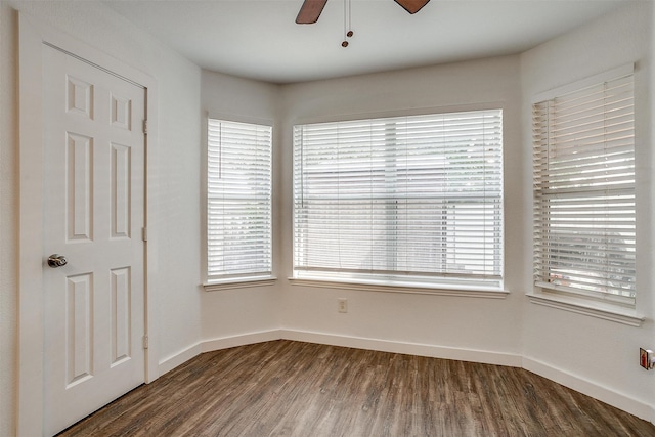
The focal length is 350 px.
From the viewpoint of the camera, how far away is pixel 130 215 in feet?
7.56

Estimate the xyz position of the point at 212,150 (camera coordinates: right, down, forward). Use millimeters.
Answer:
(-1015, -595, 3059)

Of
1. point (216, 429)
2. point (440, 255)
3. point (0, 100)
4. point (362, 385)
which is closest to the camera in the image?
point (0, 100)

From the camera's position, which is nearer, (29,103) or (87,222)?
(29,103)

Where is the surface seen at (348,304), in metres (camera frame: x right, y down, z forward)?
(0.19, 0.78, 3.16)

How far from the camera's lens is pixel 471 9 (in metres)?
2.12

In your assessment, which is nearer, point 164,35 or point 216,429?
point 216,429

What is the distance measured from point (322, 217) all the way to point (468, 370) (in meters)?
1.73

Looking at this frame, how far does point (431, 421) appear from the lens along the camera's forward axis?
2000mm

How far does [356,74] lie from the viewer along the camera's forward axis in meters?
3.09

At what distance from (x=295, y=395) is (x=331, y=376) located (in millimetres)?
366

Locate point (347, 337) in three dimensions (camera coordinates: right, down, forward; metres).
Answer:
(0.18, 1.08, 3.15)

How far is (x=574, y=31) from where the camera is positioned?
2.36 meters

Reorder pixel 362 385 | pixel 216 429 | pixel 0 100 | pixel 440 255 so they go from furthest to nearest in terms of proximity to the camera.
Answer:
pixel 440 255, pixel 362 385, pixel 216 429, pixel 0 100

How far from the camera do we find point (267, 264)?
3.31m

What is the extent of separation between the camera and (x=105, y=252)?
213 centimetres

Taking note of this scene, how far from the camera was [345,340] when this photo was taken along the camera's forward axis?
10.3 feet

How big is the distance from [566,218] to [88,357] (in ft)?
10.5

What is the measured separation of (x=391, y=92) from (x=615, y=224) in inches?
74.4

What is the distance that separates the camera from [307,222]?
3305 mm

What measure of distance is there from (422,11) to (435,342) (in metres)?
2.45

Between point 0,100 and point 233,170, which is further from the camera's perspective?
point 233,170

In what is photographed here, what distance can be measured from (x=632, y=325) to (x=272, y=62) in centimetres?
309
